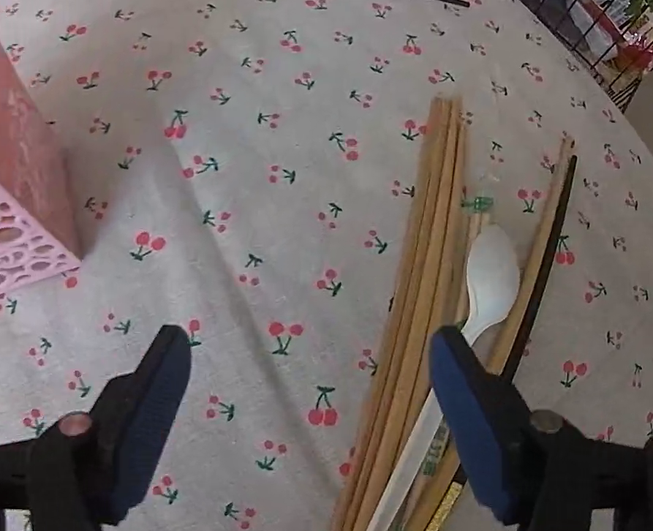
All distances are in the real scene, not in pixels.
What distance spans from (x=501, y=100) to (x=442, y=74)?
41 mm

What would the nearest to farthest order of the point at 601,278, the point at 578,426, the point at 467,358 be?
1. the point at 467,358
2. the point at 578,426
3. the point at 601,278

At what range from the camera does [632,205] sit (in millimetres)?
238

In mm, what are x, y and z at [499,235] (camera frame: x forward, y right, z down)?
(212, 86, -13)

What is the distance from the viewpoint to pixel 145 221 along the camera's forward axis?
19.6 centimetres

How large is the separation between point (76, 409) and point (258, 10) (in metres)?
0.244

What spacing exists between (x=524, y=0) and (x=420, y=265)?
0.412 m

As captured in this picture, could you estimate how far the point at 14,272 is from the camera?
0.162 m

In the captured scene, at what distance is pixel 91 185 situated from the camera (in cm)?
19.6

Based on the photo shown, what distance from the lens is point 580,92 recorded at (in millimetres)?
259

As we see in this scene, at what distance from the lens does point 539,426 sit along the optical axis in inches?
2.95

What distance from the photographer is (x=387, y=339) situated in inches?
7.73

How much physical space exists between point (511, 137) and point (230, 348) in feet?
0.635

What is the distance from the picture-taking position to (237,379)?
183 mm

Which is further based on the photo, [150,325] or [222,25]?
[222,25]

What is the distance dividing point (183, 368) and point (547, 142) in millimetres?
242

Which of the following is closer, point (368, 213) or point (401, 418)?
point (401, 418)

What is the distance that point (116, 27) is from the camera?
22.4 cm

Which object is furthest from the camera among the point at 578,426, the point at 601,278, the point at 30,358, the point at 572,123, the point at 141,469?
the point at 572,123

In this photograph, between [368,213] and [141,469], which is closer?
[141,469]

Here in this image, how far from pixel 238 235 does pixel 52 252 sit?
84 mm

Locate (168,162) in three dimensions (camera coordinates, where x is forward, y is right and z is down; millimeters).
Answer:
(206, -77, -49)

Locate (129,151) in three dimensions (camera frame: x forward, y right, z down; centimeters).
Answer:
(20.4, -9.8, -5.5)
